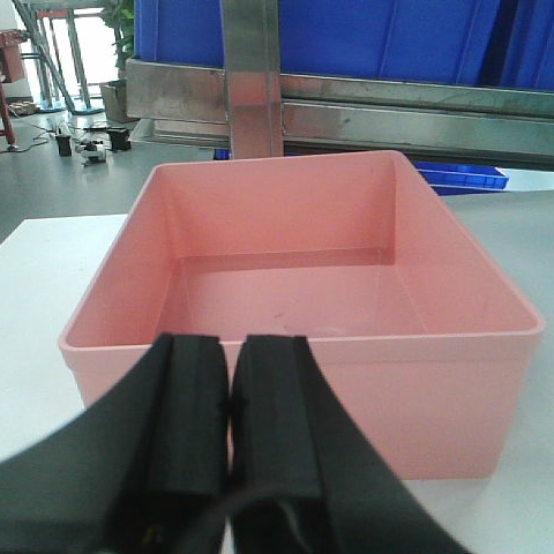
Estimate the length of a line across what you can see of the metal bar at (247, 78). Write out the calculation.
True span ≈ 6.1 cm
Edges: (227, 79), (279, 77)
Span in the image = √((279 - 227)² + (79 - 77)²) = 52 px
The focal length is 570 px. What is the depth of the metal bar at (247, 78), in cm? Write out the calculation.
Depth = focal length · true span / span in the image = 570 · 6.1 / 52 = 66.9 cm
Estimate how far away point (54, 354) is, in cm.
46.4
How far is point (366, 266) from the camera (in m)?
0.536
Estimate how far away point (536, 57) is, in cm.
68.9
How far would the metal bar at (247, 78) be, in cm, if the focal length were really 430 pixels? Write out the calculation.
Depth = focal length · true span / span in the image = 430 · 6.1 / 52 = 50.4 cm
